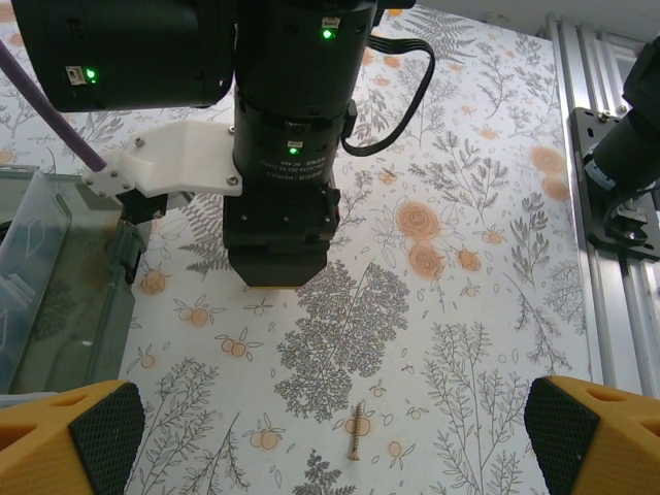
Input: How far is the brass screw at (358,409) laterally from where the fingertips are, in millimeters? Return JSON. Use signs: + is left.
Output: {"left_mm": -18}
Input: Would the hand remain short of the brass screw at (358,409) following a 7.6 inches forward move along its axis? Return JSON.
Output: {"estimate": false}
